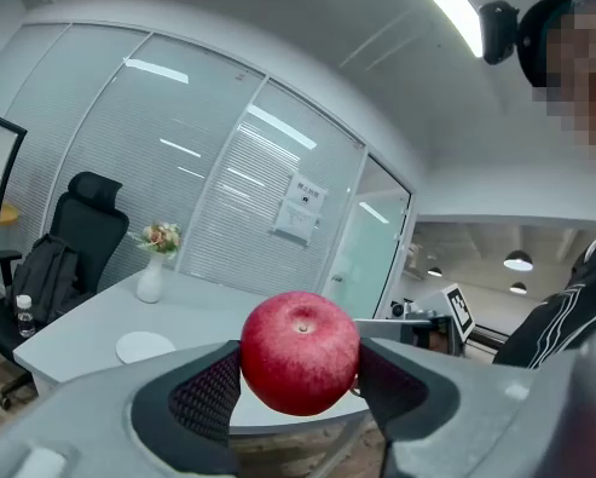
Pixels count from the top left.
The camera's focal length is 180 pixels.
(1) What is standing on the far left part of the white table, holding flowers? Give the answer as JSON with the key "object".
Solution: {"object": "white vase"}
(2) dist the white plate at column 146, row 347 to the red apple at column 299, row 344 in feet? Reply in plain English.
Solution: Roughly 1.8 ft in a straight line.
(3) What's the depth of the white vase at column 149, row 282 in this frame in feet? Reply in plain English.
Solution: 1.9 ft or so.
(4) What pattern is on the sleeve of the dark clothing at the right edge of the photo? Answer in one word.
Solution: Stripes
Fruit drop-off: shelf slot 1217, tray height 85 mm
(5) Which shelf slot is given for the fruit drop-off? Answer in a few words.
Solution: Shelf slot 1217
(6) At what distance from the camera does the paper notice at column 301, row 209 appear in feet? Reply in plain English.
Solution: About 4.8 ft.
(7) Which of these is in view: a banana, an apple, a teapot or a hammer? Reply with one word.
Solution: Apple
